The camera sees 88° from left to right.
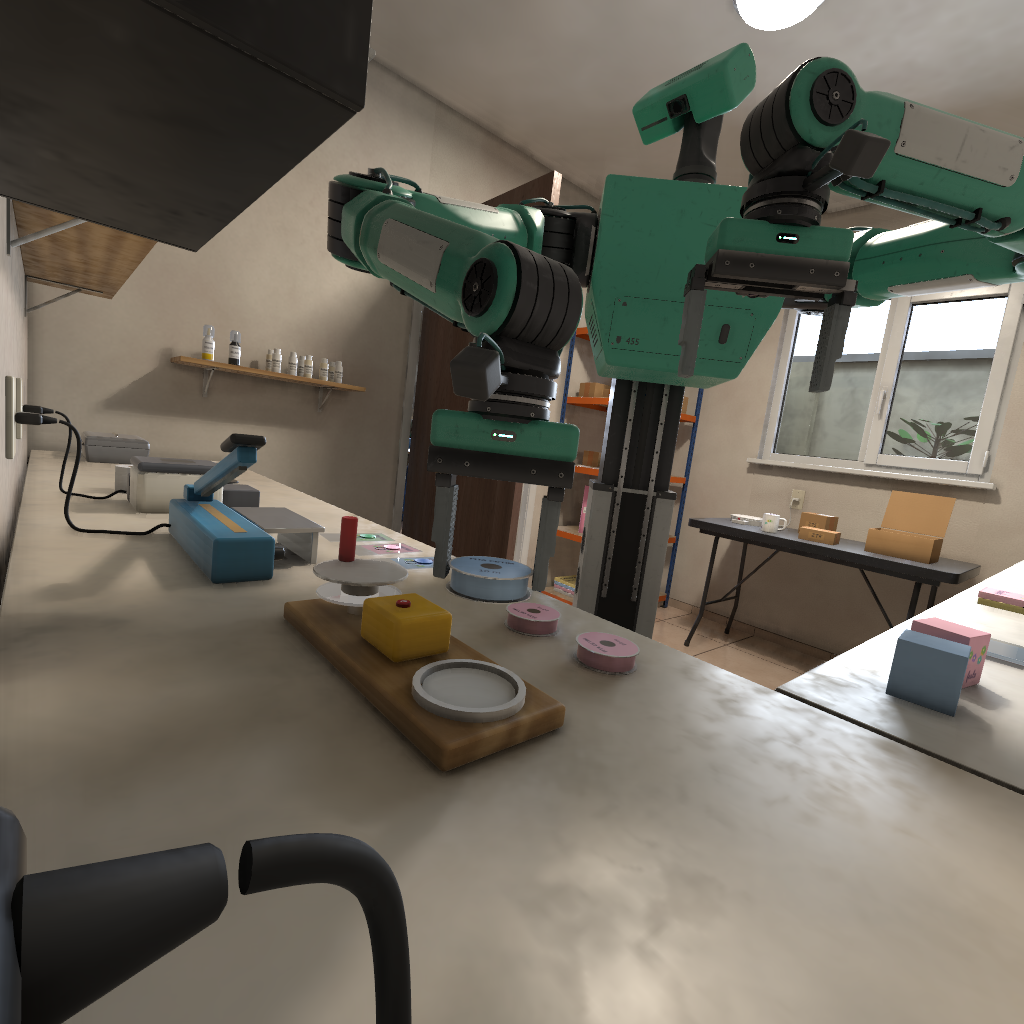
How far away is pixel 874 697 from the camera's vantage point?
1.879 feet

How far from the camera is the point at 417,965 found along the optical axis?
0.739ft

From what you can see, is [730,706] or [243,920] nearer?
[243,920]

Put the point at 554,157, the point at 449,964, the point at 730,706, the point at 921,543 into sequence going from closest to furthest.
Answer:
the point at 449,964, the point at 730,706, the point at 921,543, the point at 554,157

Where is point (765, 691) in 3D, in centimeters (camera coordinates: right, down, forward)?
(26.5, 18.8, 55.3)

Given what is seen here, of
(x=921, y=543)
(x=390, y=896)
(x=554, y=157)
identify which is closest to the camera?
(x=390, y=896)

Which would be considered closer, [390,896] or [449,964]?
[390,896]

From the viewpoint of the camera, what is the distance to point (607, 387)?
335.6 centimetres

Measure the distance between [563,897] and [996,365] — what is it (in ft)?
11.279

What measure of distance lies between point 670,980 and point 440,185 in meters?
3.006

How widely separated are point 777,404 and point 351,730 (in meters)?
3.616

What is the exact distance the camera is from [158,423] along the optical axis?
201.9 cm

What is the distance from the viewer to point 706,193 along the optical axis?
0.860 metres

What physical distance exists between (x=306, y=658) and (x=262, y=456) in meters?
2.028

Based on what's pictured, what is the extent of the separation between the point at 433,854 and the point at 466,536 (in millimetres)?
2059

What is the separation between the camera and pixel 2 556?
2.358ft

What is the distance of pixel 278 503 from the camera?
1.330 m

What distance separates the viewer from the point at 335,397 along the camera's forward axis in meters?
2.445

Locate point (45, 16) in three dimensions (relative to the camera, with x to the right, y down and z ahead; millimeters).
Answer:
(-201, -214, 228)

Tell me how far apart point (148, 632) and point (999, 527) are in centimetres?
339.3

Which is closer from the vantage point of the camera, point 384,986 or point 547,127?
point 384,986

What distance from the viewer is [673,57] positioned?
2.068 metres

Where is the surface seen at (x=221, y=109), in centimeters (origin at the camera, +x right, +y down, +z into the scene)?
(-15.5, -21.5, 28.3)
